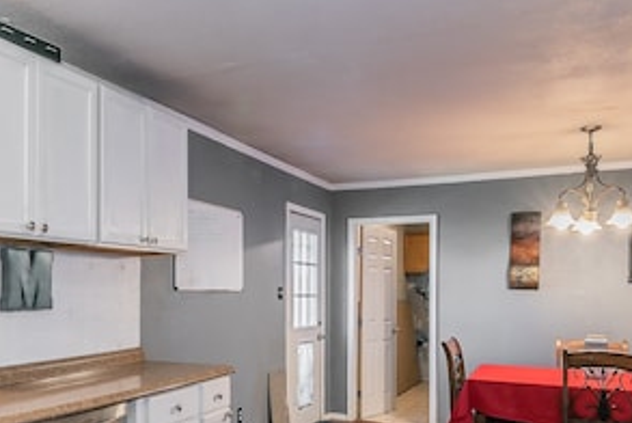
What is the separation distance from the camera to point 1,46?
2369 millimetres

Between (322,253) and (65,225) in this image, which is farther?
(322,253)

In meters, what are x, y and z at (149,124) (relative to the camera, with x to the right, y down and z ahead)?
(-0.82, -0.42, 3.21)

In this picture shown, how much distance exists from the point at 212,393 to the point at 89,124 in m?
1.42

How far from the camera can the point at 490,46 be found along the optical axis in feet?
10.6

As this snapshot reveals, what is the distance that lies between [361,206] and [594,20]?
12.4 ft

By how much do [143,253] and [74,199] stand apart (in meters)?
0.71

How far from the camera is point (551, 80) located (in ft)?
12.3

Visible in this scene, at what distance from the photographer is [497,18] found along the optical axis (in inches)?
115

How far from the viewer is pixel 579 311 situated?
5898 millimetres

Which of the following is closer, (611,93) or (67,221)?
(67,221)

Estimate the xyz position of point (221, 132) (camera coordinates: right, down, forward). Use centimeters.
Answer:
(-68, -54, 465)

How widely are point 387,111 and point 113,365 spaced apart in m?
2.19

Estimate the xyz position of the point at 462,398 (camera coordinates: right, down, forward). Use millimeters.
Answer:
(917, 1206, 4315)

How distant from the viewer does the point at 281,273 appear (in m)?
5.57

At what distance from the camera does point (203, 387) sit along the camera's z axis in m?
3.10

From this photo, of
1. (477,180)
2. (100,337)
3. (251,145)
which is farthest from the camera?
(477,180)

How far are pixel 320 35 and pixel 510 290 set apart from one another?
3.79 meters

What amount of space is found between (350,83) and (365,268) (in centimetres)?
334

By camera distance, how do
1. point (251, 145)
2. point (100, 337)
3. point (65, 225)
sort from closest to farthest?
1. point (65, 225)
2. point (100, 337)
3. point (251, 145)

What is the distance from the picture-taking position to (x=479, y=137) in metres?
4.87

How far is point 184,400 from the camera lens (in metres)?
2.91
